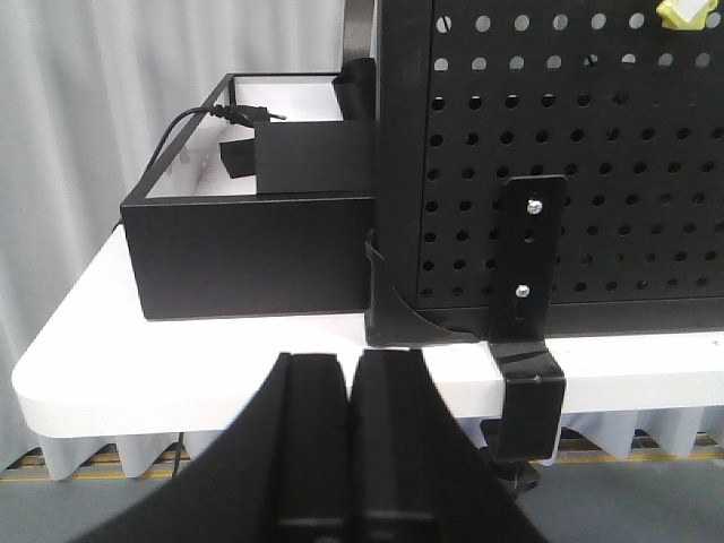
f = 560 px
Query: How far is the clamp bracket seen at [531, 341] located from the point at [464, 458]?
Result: As the crow flies, the clamp bracket seen at [531, 341] to the point at [464, 458] is 22.7 cm.
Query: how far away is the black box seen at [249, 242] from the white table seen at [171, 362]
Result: The vector from the white table seen at [171, 362] to the black box seen at [249, 242] has a length of 7.4 cm.
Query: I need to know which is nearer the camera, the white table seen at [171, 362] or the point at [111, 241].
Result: Depth-wise, of the white table seen at [171, 362] and the point at [111, 241], the nearer is the white table seen at [171, 362].
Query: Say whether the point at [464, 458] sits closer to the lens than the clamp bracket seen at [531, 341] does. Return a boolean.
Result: true
